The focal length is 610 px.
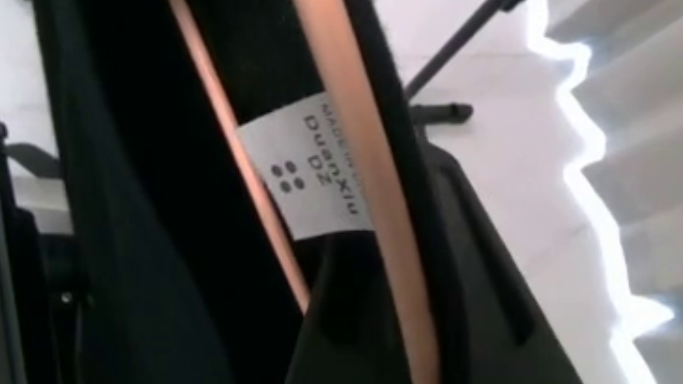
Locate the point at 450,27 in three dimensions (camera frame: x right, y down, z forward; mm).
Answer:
(248, -375, 1361)

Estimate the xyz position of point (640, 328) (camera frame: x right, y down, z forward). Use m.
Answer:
(0.622, 0.282, 1.247)

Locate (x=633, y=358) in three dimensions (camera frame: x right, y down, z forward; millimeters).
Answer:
(608, 346, 1254)

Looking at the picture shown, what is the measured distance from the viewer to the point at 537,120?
1.373m

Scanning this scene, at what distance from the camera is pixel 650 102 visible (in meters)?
1.169

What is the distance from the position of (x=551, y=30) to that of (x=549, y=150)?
0.286 meters

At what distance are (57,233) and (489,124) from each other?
906 millimetres

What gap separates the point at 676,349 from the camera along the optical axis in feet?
3.793

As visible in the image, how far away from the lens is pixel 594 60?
1.310 m

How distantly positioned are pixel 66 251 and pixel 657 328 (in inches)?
43.10

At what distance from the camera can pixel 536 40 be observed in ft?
4.638

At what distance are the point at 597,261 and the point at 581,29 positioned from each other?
51.7 centimetres

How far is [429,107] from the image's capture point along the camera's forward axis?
1.294 metres

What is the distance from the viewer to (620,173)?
48.06 inches

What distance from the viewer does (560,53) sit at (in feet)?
4.590

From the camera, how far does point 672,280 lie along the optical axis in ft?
3.792
